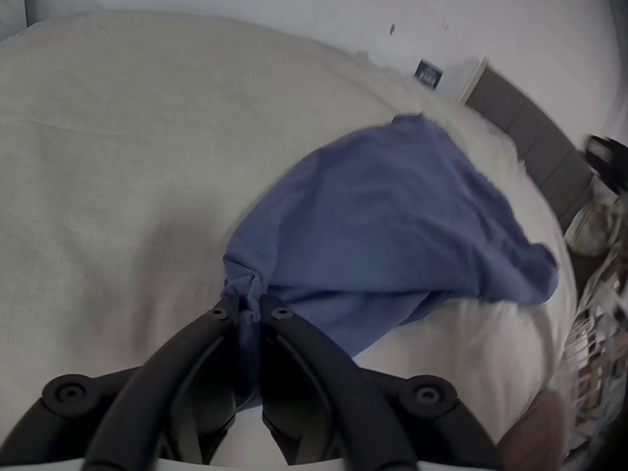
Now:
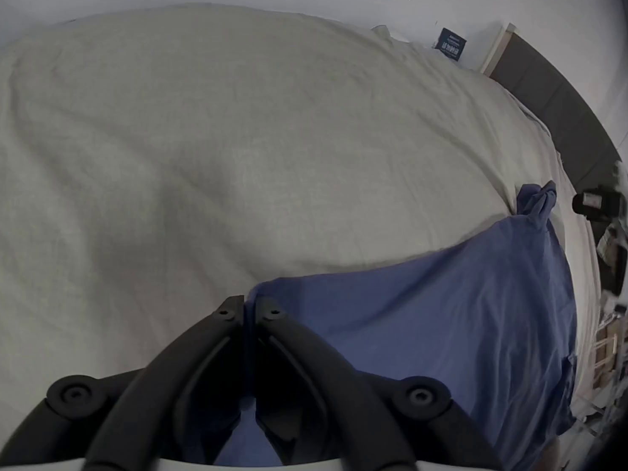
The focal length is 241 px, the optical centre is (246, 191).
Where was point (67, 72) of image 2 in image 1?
[146, 32]
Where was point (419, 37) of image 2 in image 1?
[397, 64]
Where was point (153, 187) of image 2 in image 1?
[207, 69]
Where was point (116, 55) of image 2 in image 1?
[178, 31]
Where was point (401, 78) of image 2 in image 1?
[362, 75]
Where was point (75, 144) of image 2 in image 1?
[163, 53]
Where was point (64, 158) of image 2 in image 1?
[156, 56]
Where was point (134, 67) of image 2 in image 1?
[192, 38]
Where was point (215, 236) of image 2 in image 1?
[236, 84]
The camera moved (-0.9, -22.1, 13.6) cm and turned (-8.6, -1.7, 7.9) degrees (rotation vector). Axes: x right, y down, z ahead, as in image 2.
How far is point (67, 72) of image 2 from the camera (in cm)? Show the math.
Same point in image 1: (146, 32)
Lens distortion: too large to triangulate
Estimated depth ≈ 26.0 cm
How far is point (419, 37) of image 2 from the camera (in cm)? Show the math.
Same point in image 1: (397, 64)
Lens distortion: too large to triangulate
Estimated depth ≈ 63.6 cm
